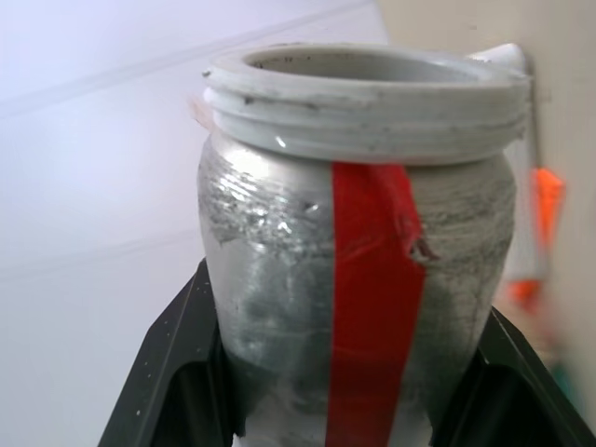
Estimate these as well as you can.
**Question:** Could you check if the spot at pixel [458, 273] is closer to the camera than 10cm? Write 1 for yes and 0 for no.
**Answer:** 1

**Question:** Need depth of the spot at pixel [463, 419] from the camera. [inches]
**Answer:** About 2.5in

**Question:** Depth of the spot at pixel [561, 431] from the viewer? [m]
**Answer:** About 0.053m

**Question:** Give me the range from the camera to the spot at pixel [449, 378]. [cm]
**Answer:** About 6.0cm

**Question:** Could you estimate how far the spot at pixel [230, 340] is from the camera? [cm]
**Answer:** About 6.0cm

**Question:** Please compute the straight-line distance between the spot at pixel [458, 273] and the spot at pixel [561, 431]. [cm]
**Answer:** About 2.8cm

